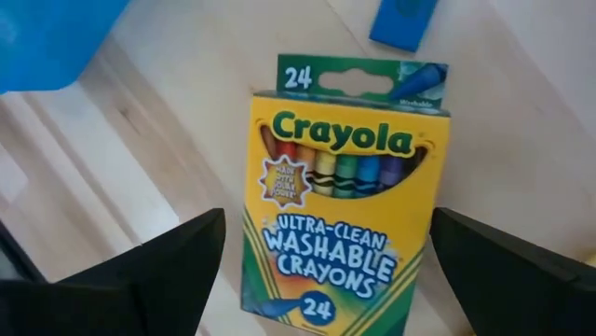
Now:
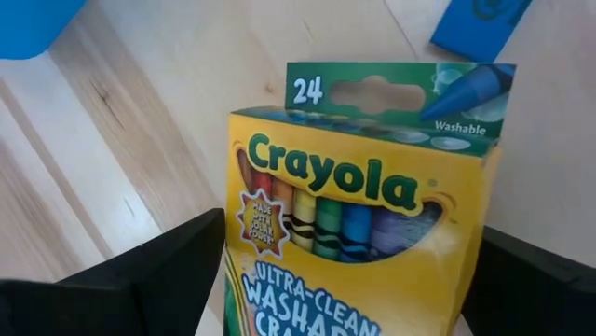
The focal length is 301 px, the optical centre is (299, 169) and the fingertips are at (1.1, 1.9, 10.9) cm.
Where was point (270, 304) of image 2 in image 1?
[292, 246]
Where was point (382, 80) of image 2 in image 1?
[362, 71]
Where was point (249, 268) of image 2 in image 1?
[270, 222]
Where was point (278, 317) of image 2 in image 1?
[301, 254]
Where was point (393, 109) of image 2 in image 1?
[369, 92]
